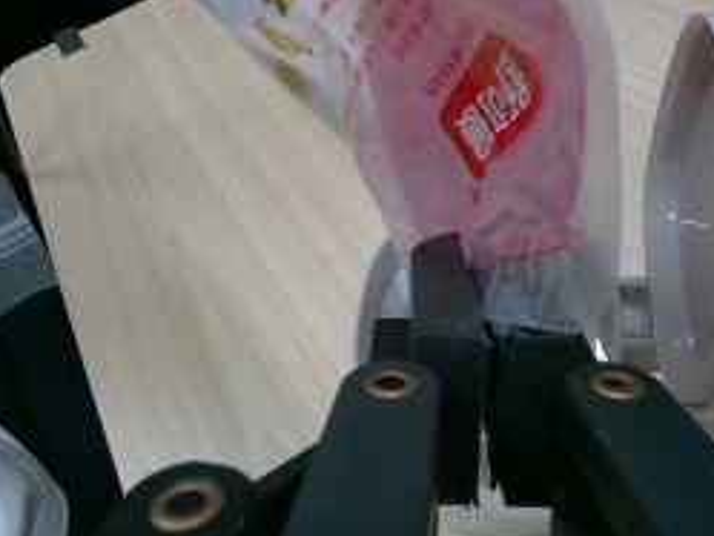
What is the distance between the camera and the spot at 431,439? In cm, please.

I'd estimate 6.3 cm.

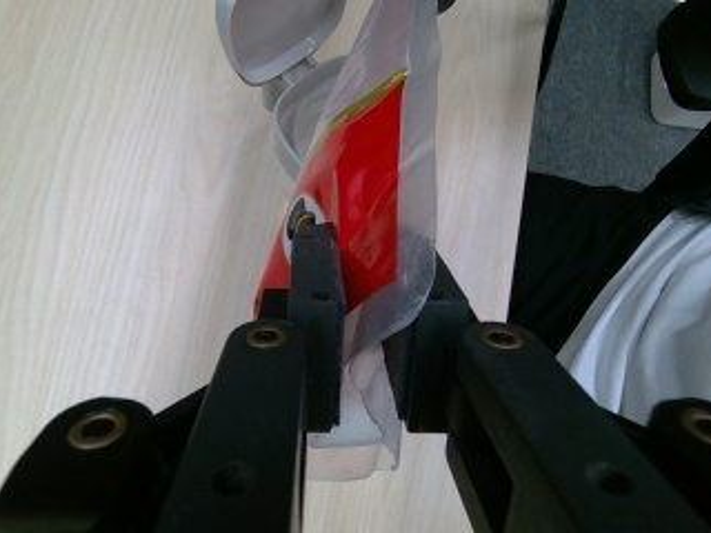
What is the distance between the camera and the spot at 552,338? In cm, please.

I'd estimate 45.8 cm.

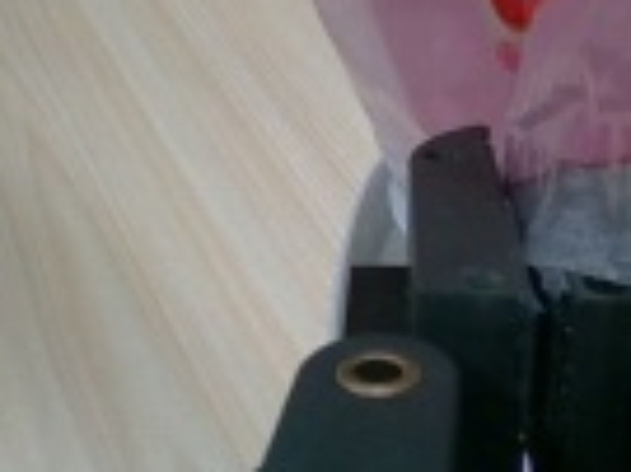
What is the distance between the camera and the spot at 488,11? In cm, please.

I'd estimate 11.6 cm.

